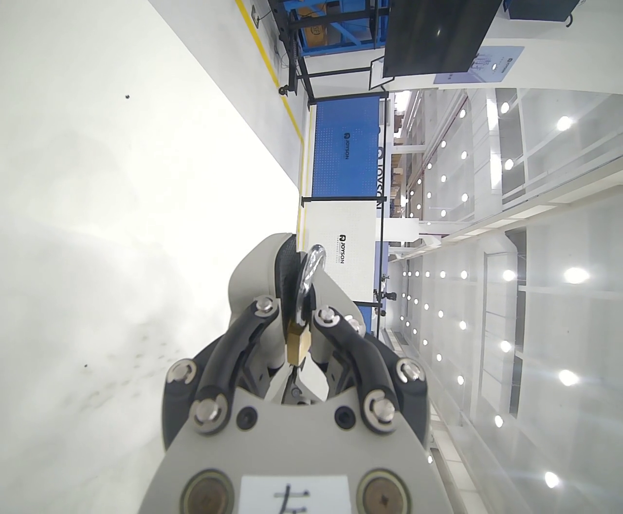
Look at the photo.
Estimate the distance from the camera to the spot at 233,178. Tell me briefly.
0.36 m from the camera.
Quick check: how far is the spot at 456,246 from the spot at 482,262? Tell me briefly.
Close to 0.82 m.
depth of the spot at 482,262
Answer in a sentence.
The spot at 482,262 sits about 4.72 m away.
What's the distance to the spot at 254,39 from the camera position? Answer in a sentence.
It's roughly 1.72 m from the lens.
